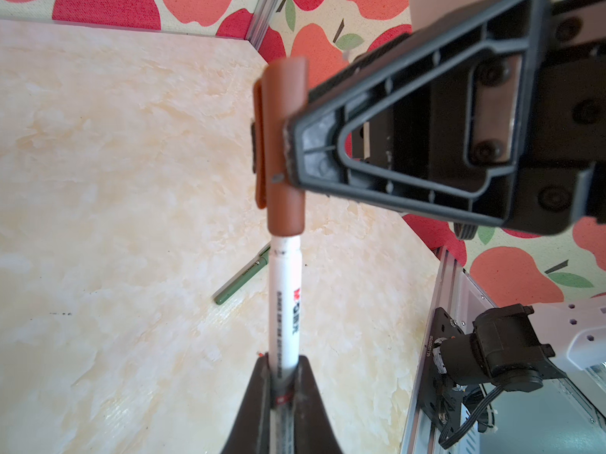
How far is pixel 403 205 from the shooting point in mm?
81

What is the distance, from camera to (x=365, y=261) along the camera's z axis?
47.6 cm

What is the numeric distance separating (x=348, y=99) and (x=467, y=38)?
0.131 feet

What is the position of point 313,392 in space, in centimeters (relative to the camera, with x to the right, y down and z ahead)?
(0.3, 4.4, 7.5)

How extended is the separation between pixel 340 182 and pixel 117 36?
20.78 inches

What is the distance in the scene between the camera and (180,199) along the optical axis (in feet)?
1.041

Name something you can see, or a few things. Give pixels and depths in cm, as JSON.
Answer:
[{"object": "brown cap", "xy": [279, 156], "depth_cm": 6.6}, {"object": "white pen", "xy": [284, 306], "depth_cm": 7.5}]

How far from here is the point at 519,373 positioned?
35.0 centimetres

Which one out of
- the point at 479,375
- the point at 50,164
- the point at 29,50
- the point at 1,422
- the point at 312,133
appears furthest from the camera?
the point at 479,375

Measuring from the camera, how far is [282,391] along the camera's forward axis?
0.270ft

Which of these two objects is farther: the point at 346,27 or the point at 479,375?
the point at 346,27

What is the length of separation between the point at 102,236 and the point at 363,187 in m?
0.278

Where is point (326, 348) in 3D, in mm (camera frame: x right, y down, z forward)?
(28, 145, 338)

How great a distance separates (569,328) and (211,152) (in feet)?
1.634

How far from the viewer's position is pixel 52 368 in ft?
0.604

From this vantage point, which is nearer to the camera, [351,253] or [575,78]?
[575,78]

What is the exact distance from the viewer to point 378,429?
328 millimetres

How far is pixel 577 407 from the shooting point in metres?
0.663
